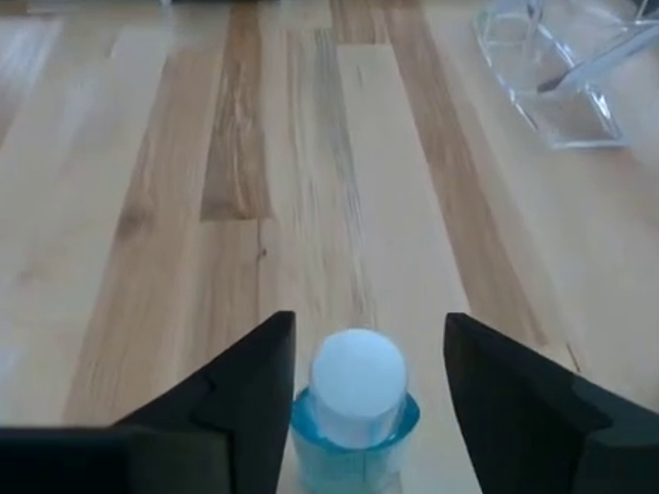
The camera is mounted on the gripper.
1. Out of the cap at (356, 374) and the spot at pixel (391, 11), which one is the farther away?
The spot at pixel (391, 11)
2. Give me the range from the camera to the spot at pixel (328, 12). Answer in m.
0.417 m
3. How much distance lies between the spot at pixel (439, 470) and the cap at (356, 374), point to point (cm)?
9.3 cm
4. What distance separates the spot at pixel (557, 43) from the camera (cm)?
38.1 cm
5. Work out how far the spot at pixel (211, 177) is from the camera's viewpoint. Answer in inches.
11.1 in
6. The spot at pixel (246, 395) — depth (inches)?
2.6 in
